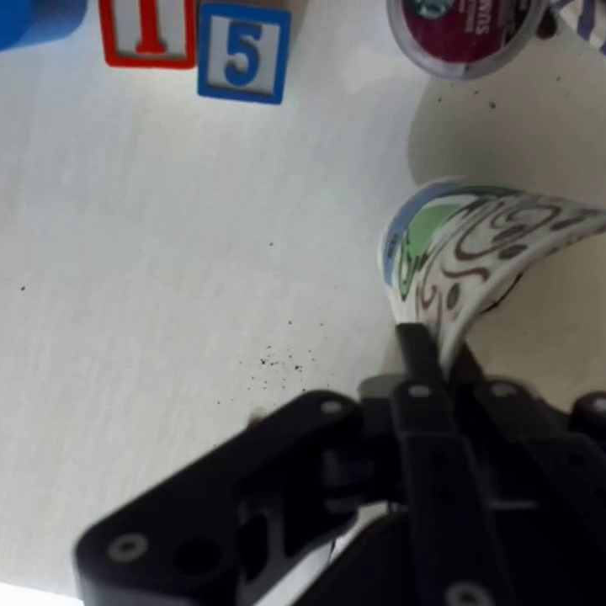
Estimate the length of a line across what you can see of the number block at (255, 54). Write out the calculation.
Physical span ≈ 2.9 cm
Opposite edges: (199, 49), (287, 57)
Span in the image = √((287 - 199)² + (57 - 49)²) = 88 px
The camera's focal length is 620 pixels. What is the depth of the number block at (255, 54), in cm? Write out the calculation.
Depth = focal length × physical span / span in the image = 620 × 2.9 / 88 = 20.4 cm
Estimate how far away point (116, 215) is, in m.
0.26
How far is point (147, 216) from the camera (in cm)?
26.0
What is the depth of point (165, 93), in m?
0.24
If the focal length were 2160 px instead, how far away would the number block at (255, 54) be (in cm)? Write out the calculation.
Depth = focal length × physical span / span in the image = 2160 × 2.9 / 88 = 71.2 cm
